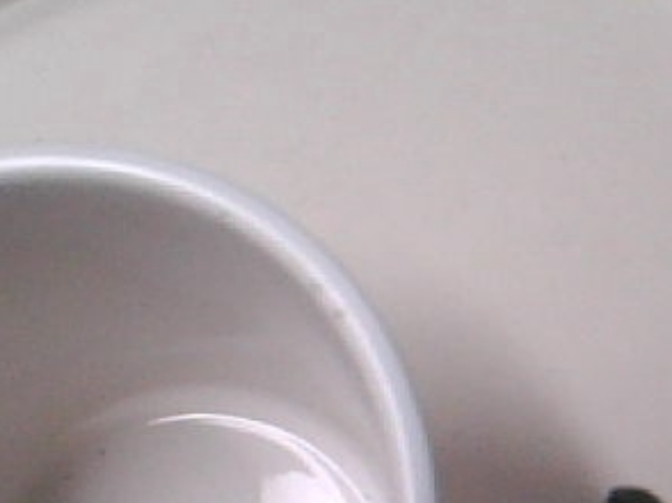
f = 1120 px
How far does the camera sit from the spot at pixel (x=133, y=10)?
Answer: Roughly 10.1 inches from the viewpoint.
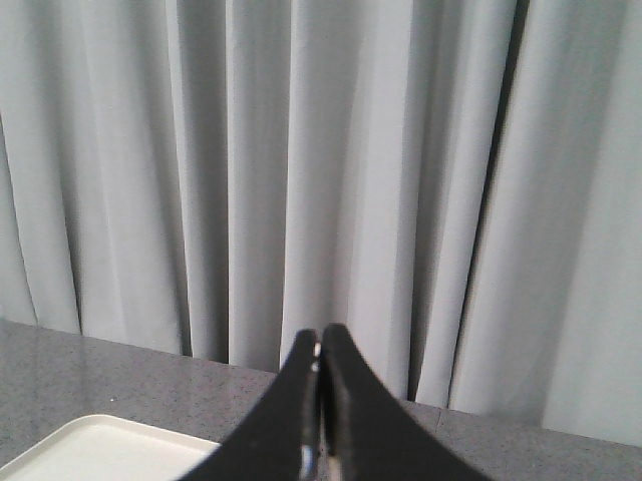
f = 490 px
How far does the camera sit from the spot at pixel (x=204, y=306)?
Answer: Roughly 29.7 inches from the viewpoint.
